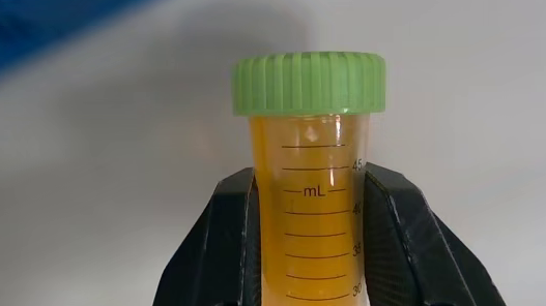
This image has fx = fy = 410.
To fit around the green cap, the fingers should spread 1.2 cm.
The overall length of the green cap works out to 3.3 cm.
